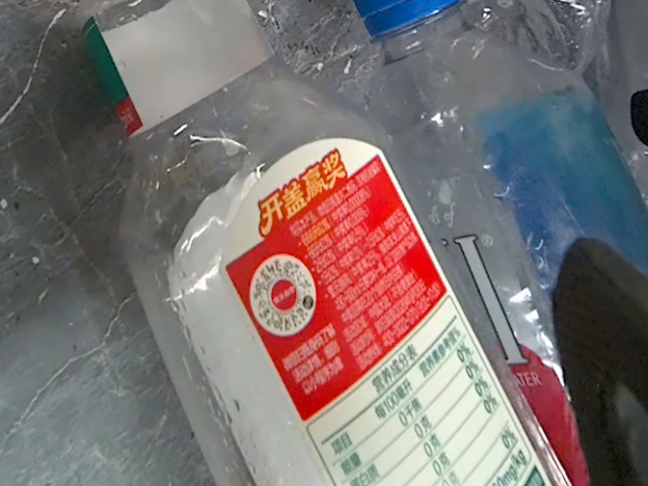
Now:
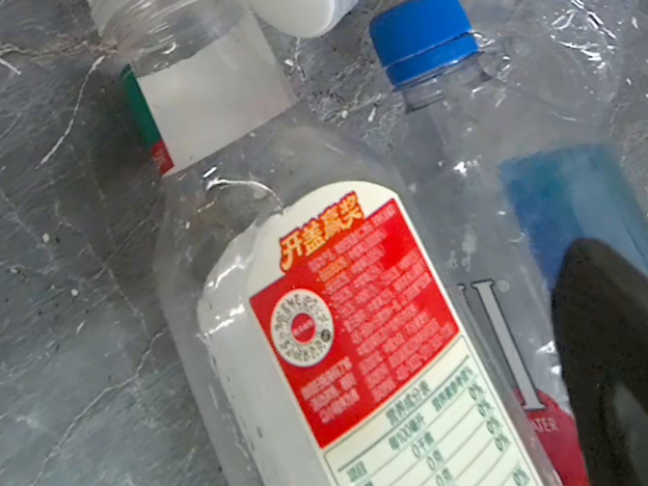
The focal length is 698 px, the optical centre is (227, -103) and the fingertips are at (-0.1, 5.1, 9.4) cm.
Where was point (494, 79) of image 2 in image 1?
[476, 29]
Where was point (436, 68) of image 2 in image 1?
[416, 18]
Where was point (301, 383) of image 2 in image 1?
[282, 353]
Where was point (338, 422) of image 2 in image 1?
[321, 392]
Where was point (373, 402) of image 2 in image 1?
[358, 370]
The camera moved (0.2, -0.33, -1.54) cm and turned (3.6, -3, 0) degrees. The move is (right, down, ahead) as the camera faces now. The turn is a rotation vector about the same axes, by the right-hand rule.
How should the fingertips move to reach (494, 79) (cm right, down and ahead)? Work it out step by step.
In image 1: (476, 29)
Lens distortion: small
Without the rotation = (476, 29) rotated by (-3.6, 3, 0) degrees = (522, 78)
Disparity in x = 522 − 494 = 28 px
Pixels from centre = 522 − 227 = 295 px
Depth = (focal length × move right − pixels from centre × move ahead) / disparity = (698 × 0.2 − 295 × (-1.54)) / 28 = (139.6 − (-454.3)) / 28 = 593.9 / 28 = 21.2 cm
Right of the camera ≈ 8.1 cm
Down from the camera ≈ 5.2 cm
From the fingertips = (right, down, depth) − fingertips = (8.1, 5.2, 21.2) − (-0.1, 5.1, 9.4) = (8.2, 0.1, 11.8) cm
Would closing now pinch that exact spot? no
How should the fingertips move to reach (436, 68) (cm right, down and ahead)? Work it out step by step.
In image 1: (416, 18)
Lens distortion: small
Without the rotation = (416, 18) rotated by (-3.6, 3, 0) degrees = (459, 66)
Disparity in x = 459 − 436 = 23 px
Pixels from centre = 459 − 227 = 232 px
Depth = (focal length × move right − pixels from centre × move ahead) / disparity = (698 × 0.2 − 232 × (-1.54)) / 23 = (139.6 − (-357.28)) / 23 = 496.88 / 23 = 21.6 cm
Right of the camera ≈ 6.5 cm
Down from the camera ≈ 5.0 cm
From the fingertips = (right, down, depth) − fingertips = (6.5, 5.0, 21.6) − (-0.1, 5.1, 9.4) = (6.6, -0.1, 12.2) cm
Would closing now pinch that exact spot? no
